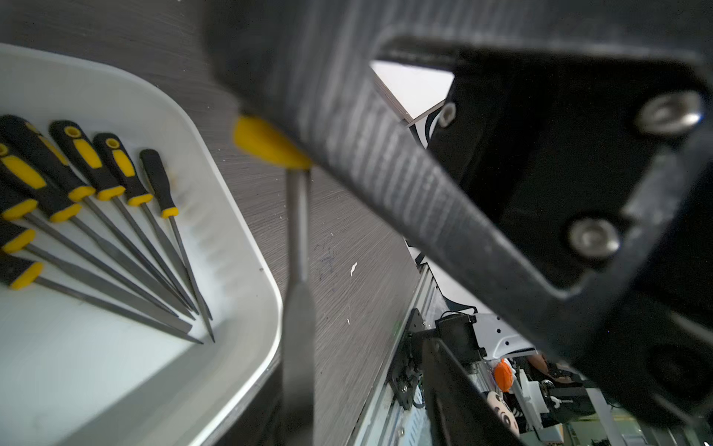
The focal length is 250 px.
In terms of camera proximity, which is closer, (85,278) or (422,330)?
(85,278)

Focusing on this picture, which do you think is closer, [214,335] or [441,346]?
[441,346]

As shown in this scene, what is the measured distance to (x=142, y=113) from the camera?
0.209 meters

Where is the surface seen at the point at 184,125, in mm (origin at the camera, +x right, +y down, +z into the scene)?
(-155, -72, 214)

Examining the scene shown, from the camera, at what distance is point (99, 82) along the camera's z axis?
184mm

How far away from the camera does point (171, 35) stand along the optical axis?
32.3 centimetres

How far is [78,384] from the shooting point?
0.158 m

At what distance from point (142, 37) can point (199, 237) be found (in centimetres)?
23.9

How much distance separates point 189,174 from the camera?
22.7cm

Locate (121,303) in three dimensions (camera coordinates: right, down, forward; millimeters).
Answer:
(-183, 63, 188)

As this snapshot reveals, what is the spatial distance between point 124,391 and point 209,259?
10.3cm

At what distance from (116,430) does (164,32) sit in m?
0.392

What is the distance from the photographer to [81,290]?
6.81 inches

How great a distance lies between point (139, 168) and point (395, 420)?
47.1 centimetres

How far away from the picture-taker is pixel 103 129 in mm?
210

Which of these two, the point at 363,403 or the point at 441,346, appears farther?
the point at 363,403

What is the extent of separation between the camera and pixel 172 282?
0.219m
